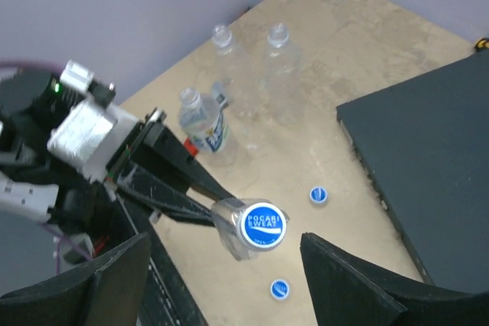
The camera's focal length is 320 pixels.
Increasing the gripper's distance from the blue cap at pixel x=279, y=288 requires a lateral move to the left.
In the image, the sideways direction toward the bottle at pixel x=283, y=54 for the gripper is right.
